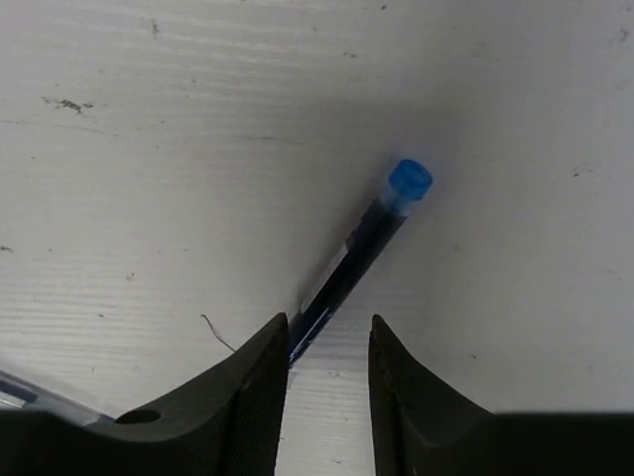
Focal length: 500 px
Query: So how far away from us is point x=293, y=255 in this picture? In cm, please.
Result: 14 centimetres
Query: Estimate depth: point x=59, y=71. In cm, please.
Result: 12 centimetres
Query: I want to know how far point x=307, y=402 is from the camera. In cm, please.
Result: 20 centimetres
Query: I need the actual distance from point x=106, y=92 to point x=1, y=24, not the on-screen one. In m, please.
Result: 0.02 metres
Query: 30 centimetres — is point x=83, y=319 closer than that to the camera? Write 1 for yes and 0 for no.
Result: 1
